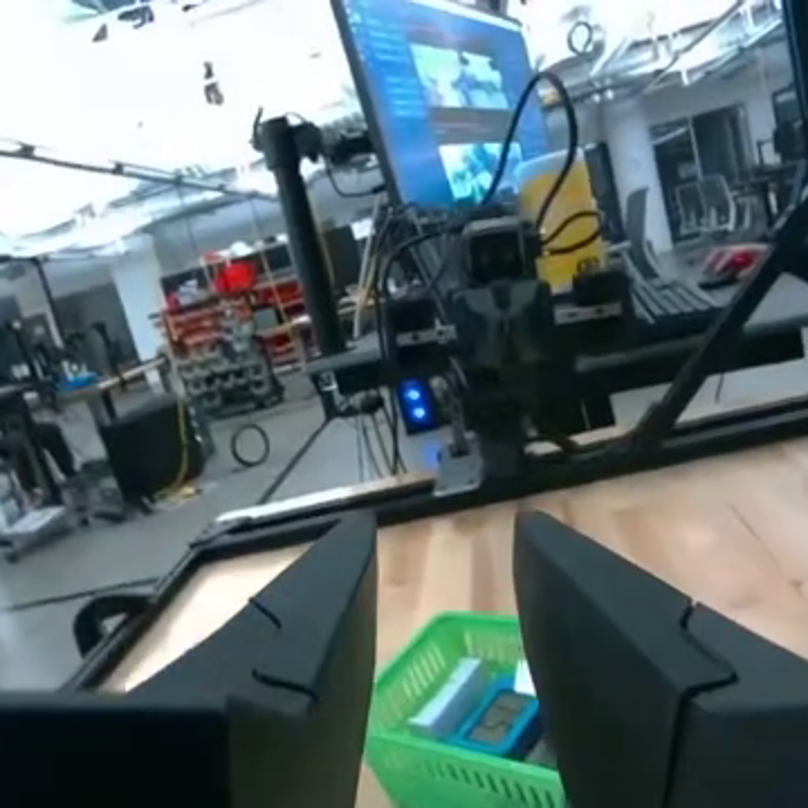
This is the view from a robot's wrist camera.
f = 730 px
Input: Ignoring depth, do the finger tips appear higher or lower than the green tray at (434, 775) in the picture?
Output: Higher
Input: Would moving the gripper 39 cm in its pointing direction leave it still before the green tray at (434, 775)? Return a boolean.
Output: False
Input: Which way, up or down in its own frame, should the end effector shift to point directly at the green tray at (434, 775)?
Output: Down
